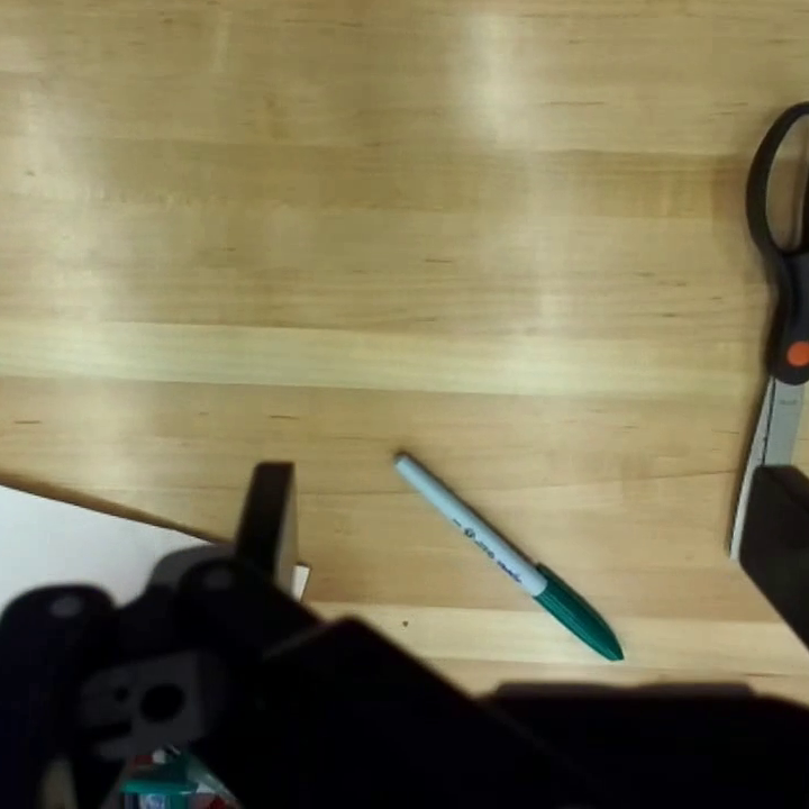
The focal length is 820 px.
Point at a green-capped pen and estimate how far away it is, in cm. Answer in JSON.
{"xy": [483, 539], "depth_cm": 37.6}
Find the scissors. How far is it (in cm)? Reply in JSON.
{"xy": [798, 303], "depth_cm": 34.3}
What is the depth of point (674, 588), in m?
0.39
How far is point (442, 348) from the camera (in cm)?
36.8
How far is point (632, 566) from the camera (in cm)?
38.7
